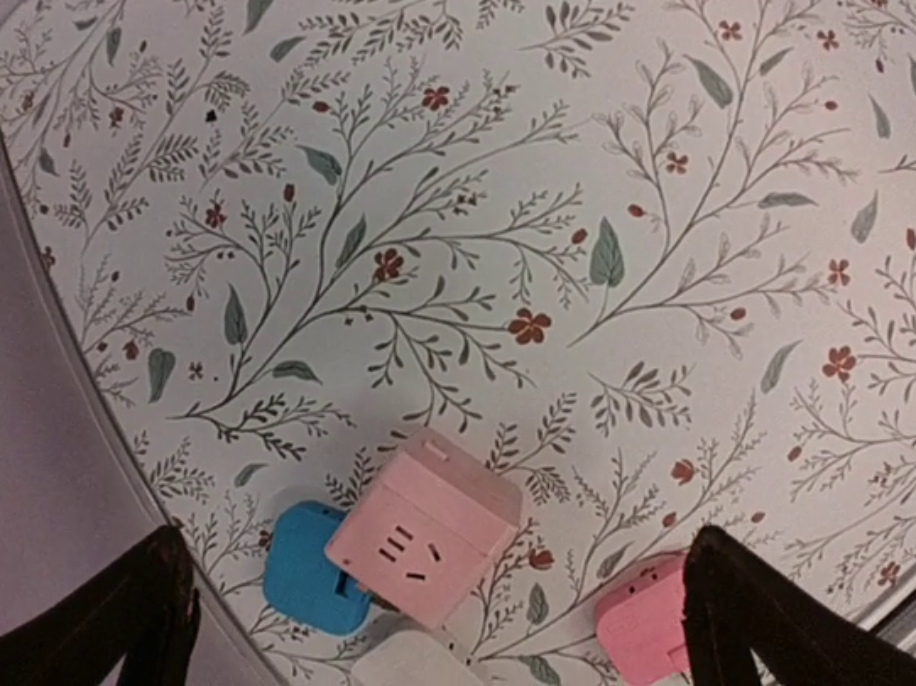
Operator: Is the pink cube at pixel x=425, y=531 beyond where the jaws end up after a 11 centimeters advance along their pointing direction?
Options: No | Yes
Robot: No
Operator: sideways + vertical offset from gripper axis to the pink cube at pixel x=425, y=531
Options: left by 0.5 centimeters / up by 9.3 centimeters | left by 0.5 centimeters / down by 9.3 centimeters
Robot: left by 0.5 centimeters / down by 9.3 centimeters
